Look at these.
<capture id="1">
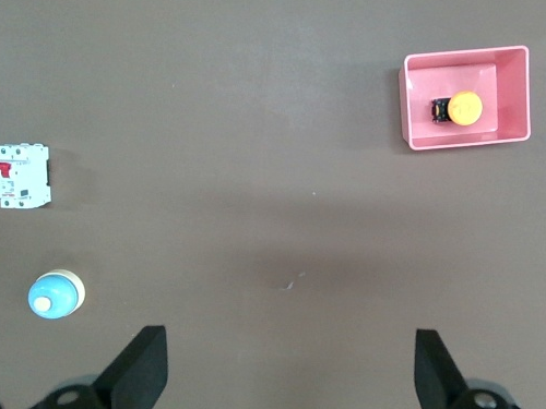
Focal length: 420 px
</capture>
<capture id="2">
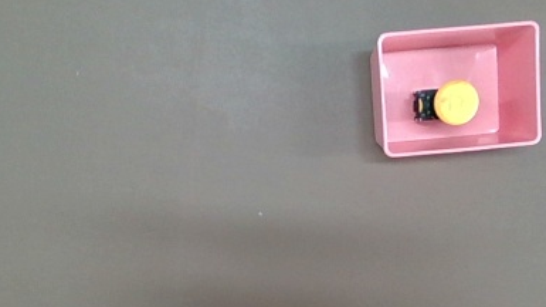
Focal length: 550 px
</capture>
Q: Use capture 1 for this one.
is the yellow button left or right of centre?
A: right
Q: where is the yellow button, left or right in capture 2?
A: right
